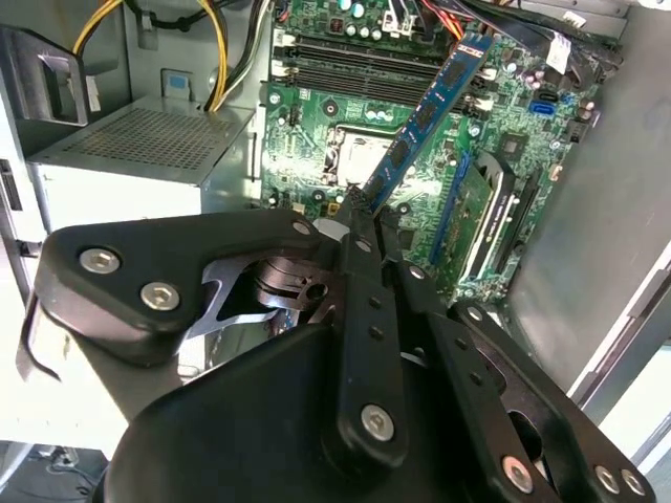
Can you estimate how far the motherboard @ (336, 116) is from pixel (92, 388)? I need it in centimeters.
28.6 cm
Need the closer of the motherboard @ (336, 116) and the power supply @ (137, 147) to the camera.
The power supply
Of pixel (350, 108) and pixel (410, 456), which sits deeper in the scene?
Pixel (350, 108)
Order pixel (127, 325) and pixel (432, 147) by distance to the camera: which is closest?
Pixel (127, 325)
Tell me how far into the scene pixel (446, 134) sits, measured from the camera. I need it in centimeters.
32.6 cm
